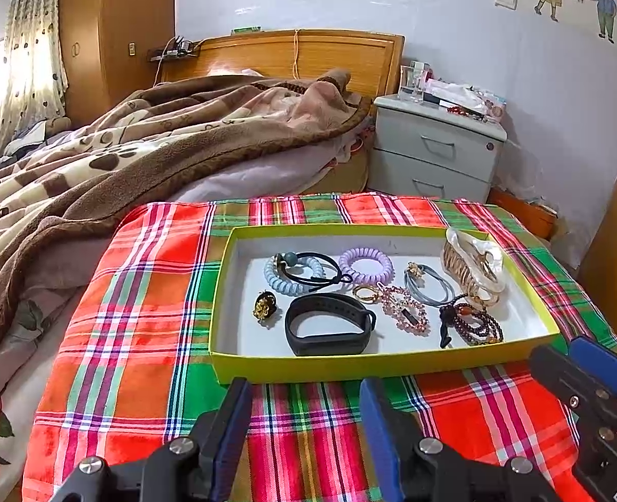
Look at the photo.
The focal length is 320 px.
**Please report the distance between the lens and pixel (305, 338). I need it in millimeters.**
About 205 mm.

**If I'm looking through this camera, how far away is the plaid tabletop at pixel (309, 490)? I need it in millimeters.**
Maybe 137 mm.

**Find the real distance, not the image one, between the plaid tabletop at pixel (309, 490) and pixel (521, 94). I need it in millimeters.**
Estimated: 1452 mm.

